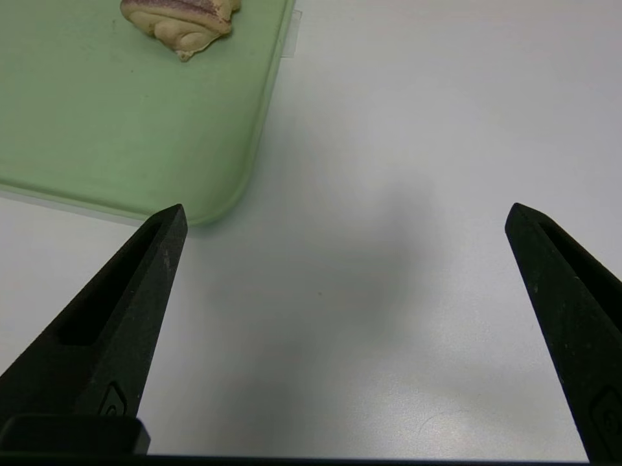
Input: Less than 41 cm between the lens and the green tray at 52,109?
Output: yes
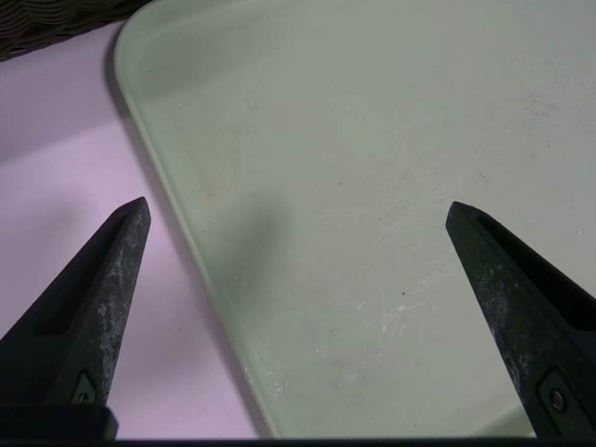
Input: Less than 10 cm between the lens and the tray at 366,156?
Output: no
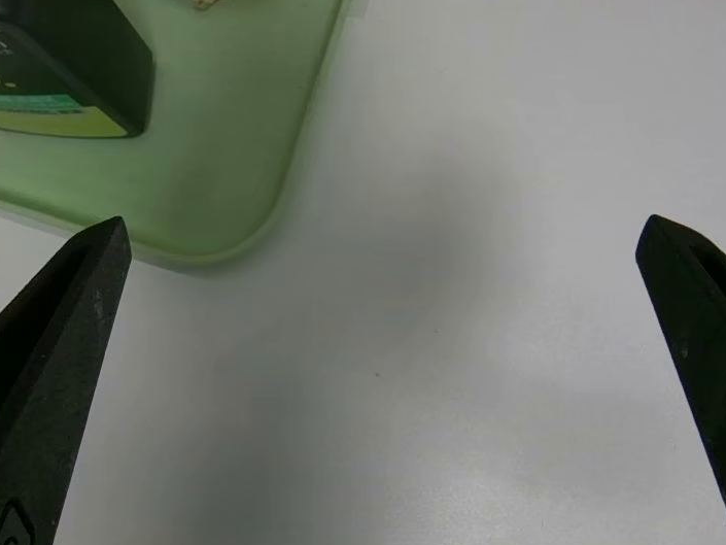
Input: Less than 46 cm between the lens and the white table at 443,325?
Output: yes
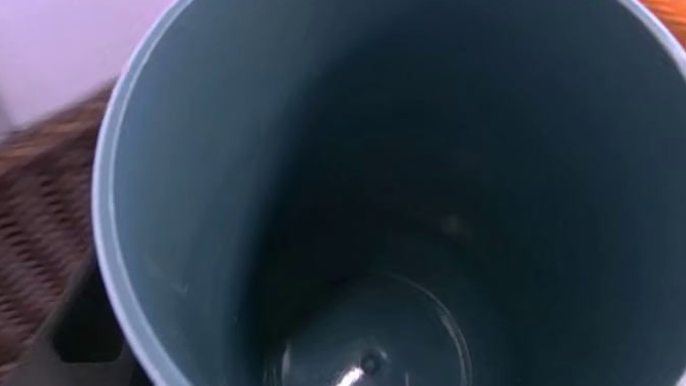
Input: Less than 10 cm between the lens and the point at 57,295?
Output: no
